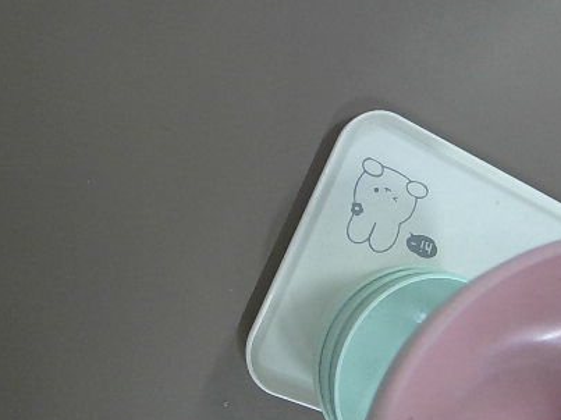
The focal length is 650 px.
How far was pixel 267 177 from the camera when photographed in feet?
1.51

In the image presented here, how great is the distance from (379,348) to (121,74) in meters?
0.26

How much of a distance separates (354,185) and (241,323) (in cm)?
12.9

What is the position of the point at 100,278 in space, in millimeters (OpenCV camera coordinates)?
(-118, 45, 436)

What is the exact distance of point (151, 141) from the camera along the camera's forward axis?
0.43 metres

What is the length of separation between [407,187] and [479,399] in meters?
0.30

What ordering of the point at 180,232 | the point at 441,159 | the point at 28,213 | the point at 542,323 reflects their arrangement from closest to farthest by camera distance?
the point at 542,323
the point at 28,213
the point at 180,232
the point at 441,159

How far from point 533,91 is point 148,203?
1.048 feet

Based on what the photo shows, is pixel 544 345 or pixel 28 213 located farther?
pixel 28 213

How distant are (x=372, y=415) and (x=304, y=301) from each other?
1.007ft

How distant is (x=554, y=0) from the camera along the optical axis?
51.2 centimetres

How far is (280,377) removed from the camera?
1.577 feet

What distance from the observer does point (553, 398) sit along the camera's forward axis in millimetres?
211

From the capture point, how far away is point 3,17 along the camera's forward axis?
0.40 meters

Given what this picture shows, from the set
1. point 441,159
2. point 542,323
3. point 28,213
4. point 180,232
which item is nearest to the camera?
point 542,323

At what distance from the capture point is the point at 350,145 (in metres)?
0.47

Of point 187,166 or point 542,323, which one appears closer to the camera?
point 542,323

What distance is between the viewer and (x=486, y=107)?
1.659 feet

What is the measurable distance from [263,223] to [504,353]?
27.6cm

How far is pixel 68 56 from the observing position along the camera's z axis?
0.41 metres

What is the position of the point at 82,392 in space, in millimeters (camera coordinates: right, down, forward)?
(-130, 120, 442)

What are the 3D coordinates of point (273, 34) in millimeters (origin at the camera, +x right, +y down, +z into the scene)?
(-5, -124, 450)
